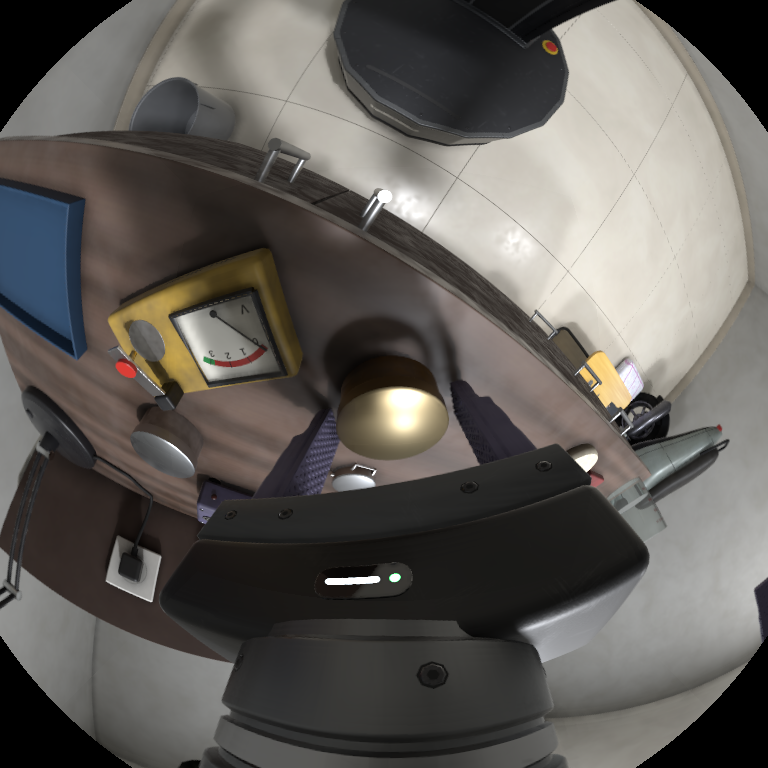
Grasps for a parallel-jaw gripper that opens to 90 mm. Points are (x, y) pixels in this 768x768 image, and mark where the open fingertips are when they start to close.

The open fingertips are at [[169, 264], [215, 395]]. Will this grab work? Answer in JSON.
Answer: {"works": true}

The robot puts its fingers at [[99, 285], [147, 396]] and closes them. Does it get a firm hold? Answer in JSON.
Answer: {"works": false, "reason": "slips"}

